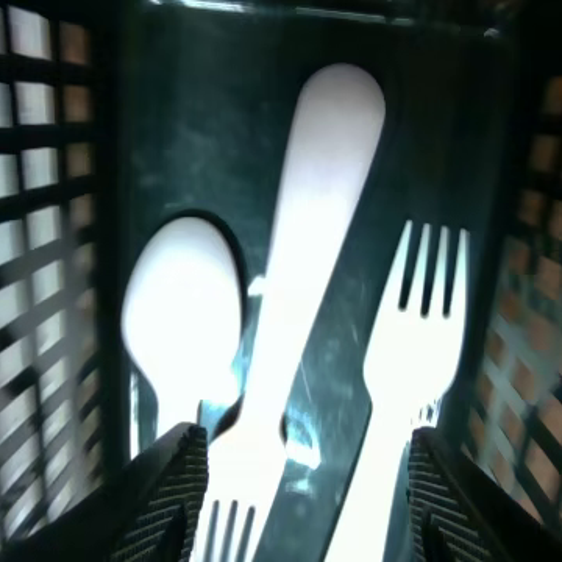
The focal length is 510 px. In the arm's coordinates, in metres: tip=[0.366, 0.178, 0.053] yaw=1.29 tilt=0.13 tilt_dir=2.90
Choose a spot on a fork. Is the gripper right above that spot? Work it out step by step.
Fork: at (414, 344)
Spot straight below the gripper: (306, 345)
Error right in the picture ≈ 0.031 m
Error up in the picture ≈ 0.001 m
Picture right, in the arm's axes = (cos(yaw), sin(yaw)) = (cos(1.29), sin(1.29)) = (0.277, 0.961)
Picture up, in the arm's axes = (-sin(yaw), cos(yaw)) = (-0.961, 0.277)
Move = error right · picture right + error up · picture up = 0.031 · (0.277, 0.961) + 0.001 · (-0.961, 0.277) = (0.008, 0.030) m
Goal = tip + move = (0.366, 0.178) + (0.008, 0.030) = (0.374, 0.208) m
Distance to move = √(0.008² + 0.030²) = 0.031 m
Lined up (within 0.02 m)? 0.031 ≥ 0.02, so no
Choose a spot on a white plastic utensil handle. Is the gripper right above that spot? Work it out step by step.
White plastic utensil handle: at (337, 119)
Spot straight below the gripper: (306, 345)
Error right in the picture ≈ 0.008 m
Error up in the picture ≈ 0.063 m
Picture right, in the arm's axes = (cos(yaw), sin(yaw)) = (cos(1.29), sin(1.29)) = (0.277, 0.961)
Picture up, in the arm's axes = (-sin(yaw), cos(yaw)) = (-0.961, 0.277)
Move = error right · picture right + error up · picture up = 0.008 · (0.277, 0.961) + 0.063 · (-0.961, 0.277) = (-0.058, 0.025) m
Goal = tip + move = (0.366, 0.178) + (-0.058, 0.025) = (0.308, 0.203) m
Distance to move = √((-0.058)² + 0.025²) = 0.063 m
Lined up (within 0.02 m)? 0.063 ≥ 0.02, so no
